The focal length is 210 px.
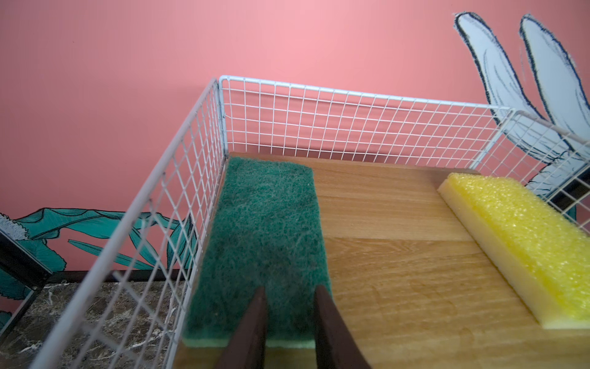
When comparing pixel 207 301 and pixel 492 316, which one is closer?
pixel 207 301

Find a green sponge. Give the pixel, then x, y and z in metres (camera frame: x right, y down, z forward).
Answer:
(265, 236), at (-0.014, 0.032, 0.122)

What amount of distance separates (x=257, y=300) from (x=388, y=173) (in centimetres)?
18.7

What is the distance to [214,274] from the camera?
10.3 centimetres

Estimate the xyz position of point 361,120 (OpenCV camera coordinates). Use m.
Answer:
(0.122, -0.090, 0.348)

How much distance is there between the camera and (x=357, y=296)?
12.3cm

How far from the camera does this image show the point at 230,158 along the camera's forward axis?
0.167m

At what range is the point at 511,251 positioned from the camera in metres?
0.141

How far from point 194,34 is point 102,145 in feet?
0.747

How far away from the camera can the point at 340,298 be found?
0.397 feet

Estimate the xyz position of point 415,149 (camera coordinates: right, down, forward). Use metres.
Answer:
(0.239, -0.050, 0.389)

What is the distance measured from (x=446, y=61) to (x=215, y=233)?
1.258ft

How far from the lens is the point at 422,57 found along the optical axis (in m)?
0.300

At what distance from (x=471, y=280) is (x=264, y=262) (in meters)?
0.141

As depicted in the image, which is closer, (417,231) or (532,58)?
(417,231)

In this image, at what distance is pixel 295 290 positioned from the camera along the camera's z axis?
0.103m

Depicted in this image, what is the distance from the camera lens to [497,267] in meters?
0.148
